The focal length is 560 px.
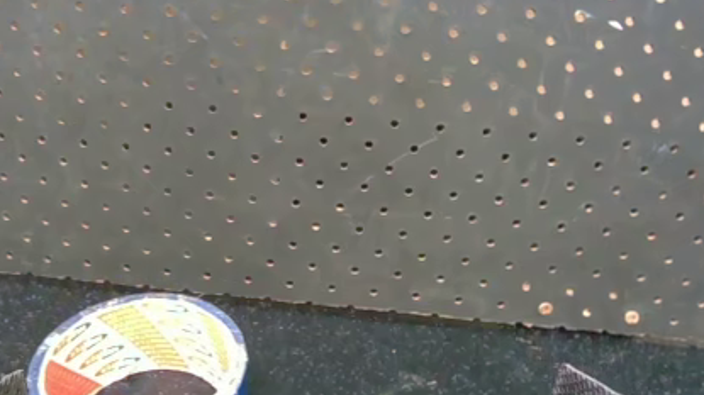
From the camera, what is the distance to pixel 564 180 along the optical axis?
32.8cm

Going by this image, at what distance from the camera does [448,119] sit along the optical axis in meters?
0.317

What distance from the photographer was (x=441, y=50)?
30.6cm

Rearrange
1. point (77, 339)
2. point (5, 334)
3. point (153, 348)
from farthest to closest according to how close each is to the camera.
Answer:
point (5, 334), point (153, 348), point (77, 339)

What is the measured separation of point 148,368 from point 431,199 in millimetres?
184

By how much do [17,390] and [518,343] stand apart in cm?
30.5

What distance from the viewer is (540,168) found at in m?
0.326

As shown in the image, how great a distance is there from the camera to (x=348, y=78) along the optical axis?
31.0 cm

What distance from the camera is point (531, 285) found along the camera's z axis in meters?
0.346

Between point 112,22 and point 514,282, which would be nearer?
point 112,22

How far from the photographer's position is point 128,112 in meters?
0.316

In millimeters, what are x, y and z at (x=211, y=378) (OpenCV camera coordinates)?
(-73, 94, 281)

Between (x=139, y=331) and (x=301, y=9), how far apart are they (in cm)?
18.9

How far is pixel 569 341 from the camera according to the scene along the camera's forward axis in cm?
35.0

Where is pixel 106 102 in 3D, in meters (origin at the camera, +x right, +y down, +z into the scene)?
(-0.145, -0.056, 0.314)

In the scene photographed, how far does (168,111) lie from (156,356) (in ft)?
0.455

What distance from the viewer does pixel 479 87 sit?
1.024 ft

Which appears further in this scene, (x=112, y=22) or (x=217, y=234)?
(x=217, y=234)

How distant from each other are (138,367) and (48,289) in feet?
0.343

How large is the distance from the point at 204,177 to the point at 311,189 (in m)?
0.065

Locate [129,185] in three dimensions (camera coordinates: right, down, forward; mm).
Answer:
(-136, -7, 328)

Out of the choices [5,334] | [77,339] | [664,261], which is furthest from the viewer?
[664,261]

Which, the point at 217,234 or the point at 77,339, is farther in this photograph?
the point at 217,234
